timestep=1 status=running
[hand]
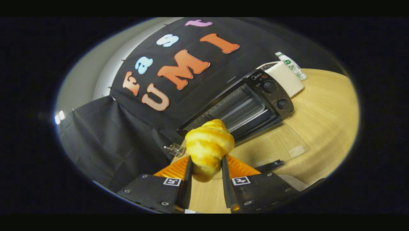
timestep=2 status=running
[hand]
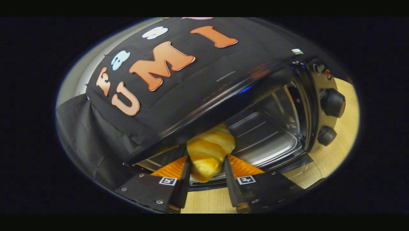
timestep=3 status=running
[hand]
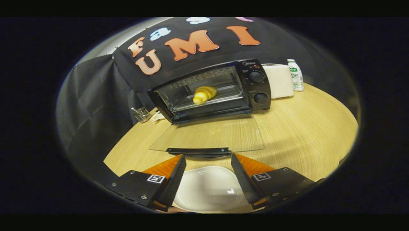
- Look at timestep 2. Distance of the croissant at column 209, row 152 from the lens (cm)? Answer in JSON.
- {"estimate_cm": 12.6}
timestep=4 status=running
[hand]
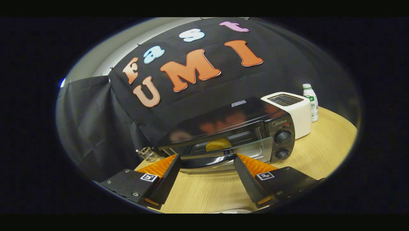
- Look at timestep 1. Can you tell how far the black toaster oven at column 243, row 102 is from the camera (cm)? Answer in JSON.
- {"estimate_cm": 41.4}
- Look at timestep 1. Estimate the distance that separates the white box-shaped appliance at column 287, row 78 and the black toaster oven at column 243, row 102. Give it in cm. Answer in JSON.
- {"estimate_cm": 22.2}
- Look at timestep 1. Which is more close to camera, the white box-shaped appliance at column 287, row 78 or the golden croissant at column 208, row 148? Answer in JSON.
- {"estimate": "golden croissant"}
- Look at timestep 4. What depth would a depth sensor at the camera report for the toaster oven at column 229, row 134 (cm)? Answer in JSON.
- {"estimate_cm": 18.3}
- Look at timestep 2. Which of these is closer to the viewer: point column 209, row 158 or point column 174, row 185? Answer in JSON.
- {"estimate": "point column 174, row 185"}
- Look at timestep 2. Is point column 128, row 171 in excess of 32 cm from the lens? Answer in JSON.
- {"estimate": false}
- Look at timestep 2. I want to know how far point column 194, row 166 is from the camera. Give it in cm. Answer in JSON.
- {"estimate_cm": 12.1}
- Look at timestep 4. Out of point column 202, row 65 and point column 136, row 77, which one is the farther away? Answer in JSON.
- {"estimate": "point column 136, row 77"}
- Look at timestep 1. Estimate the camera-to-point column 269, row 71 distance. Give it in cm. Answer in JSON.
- {"estimate_cm": 26.5}
